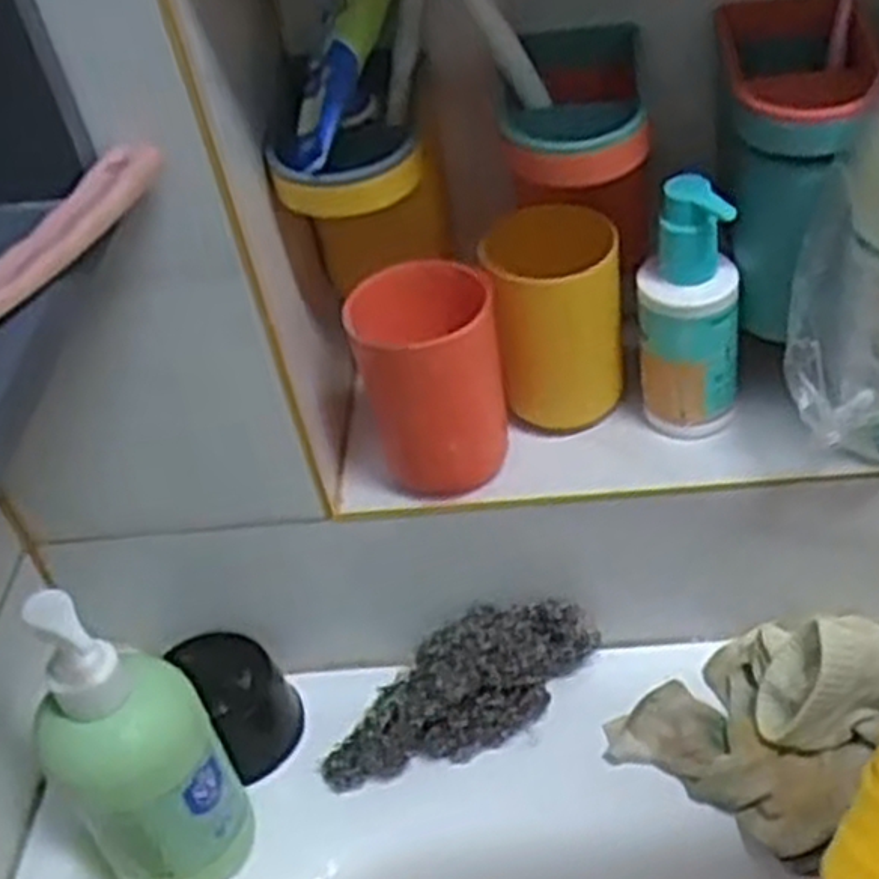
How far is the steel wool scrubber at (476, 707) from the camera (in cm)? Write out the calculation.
Edge pixels: (350, 790), (541, 600)
Real size: about 14.7 cm
Apparent size = sqrt((541 - 350)^2 + (790 - 600)^2) = 269 px
Focal length: about 1190 px
Distance from the camera = focal length * real size / apparent size = 1190 * 14.7 / 269 = 65.0 cm
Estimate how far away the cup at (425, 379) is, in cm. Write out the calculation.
Edge pixels: (404, 262), (463, 495)
Real size: about 11.8 cm
Apparent size = sqrt((463 - 404)^2 + (495 - 262)^2) = 240 px
Distance from the camera = focal length * real size / apparent size = 1190 * 11.8 / 240 = 58.5 cm
